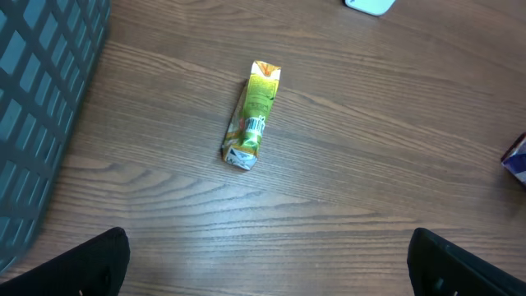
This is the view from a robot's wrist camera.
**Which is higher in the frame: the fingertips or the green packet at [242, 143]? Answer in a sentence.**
In the frame, the green packet at [242, 143] appears higher than the fingertips.

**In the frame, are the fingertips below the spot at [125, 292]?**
No.

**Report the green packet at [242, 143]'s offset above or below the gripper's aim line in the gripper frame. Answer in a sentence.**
The up/down offset of the green packet at [242, 143] from the tool axis, in the gripper's own frame, is 58 millimetres down.

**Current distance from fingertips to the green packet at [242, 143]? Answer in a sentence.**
The distance separating the green packet from the fingertips is 217 millimetres.

